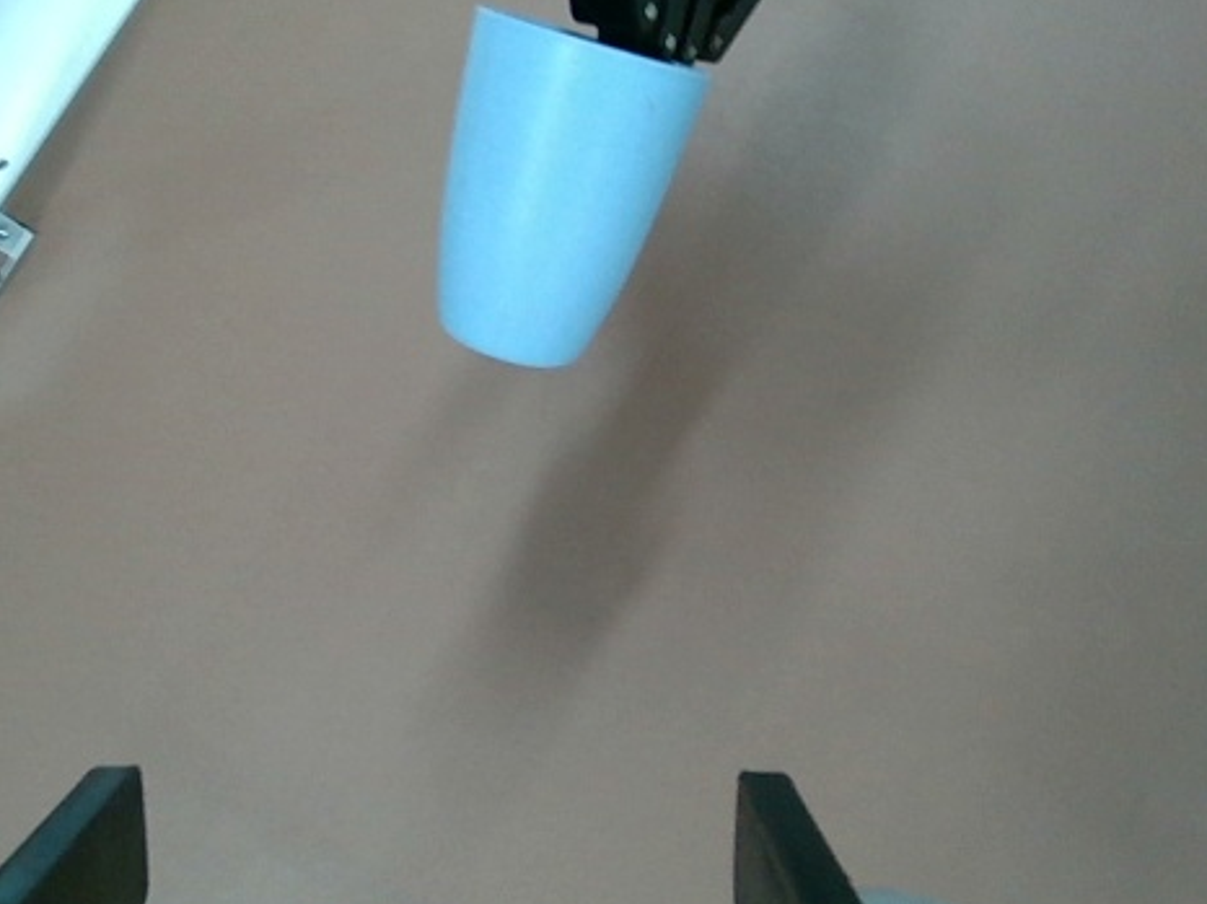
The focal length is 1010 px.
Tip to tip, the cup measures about 108 mm.
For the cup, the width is 72 mm.
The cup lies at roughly 313 mm from the camera.
